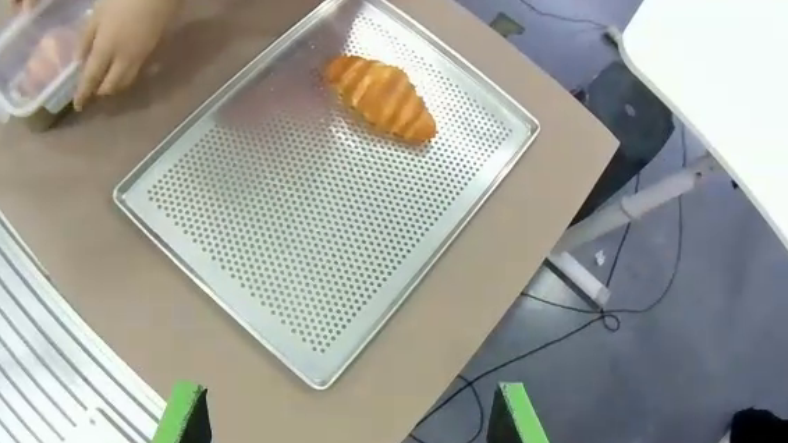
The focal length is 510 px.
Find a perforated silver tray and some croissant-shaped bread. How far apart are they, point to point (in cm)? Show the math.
Perforated silver tray: pixel (308, 219), depth ≈ 52.9 cm
Croissant-shaped bread: pixel (372, 87), depth ≈ 52.3 cm
Difference across the image ≈ 15.8 cm
Depth difference = 52.9 - 52.3 = 0.6 cm
Distance = √(difference across the image² + depth difference²) = √(15.8² + 0.6²) = 15.8 cm
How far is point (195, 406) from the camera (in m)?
0.123
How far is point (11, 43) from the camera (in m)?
0.488
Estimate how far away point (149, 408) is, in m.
0.596
